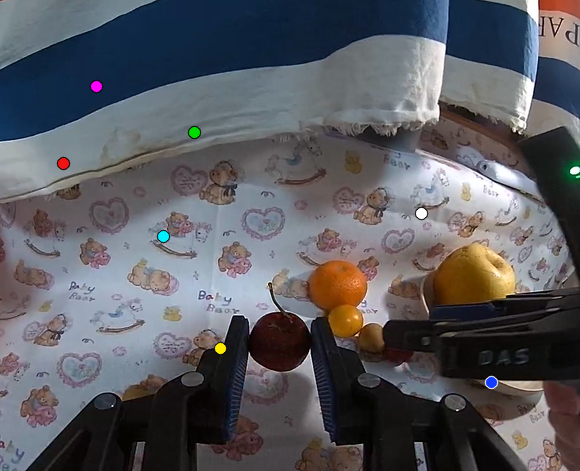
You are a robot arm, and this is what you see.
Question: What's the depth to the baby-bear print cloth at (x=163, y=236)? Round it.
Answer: Around 23 cm

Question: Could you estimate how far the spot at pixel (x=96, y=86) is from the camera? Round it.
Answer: Around 13 cm

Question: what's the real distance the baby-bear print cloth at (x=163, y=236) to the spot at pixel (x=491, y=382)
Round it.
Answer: Around 30 cm

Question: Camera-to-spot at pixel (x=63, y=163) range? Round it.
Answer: Around 14 cm

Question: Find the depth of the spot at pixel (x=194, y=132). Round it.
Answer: Around 16 cm

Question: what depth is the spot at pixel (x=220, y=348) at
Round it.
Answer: Around 10 cm

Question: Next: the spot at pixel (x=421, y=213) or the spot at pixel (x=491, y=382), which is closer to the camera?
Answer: The spot at pixel (x=491, y=382)

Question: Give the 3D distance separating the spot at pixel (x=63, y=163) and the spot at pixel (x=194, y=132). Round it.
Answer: Around 9 cm

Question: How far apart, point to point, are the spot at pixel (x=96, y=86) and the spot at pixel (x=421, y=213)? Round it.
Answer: Around 29 cm

